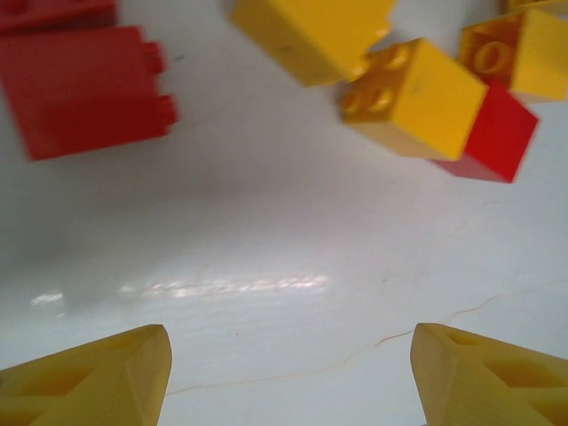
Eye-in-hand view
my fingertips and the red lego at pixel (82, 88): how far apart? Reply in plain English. The straight-line distance between the gripper tips and the red lego at pixel (82, 88) is 90 mm.
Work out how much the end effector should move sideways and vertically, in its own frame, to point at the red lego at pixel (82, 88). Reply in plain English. To line the gripper up with the red lego at pixel (82, 88) in its own frame, it should move 57 mm left and 62 mm up.
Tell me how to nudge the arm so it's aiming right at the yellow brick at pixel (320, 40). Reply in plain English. Depth aside, aligning with the yellow brick at pixel (320, 40) needs a move of 9 mm right and 73 mm up.
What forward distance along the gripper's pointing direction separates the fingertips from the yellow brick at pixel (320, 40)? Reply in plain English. Along where the gripper points, the separation between its tips and the yellow brick at pixel (320, 40) is 48 mm.
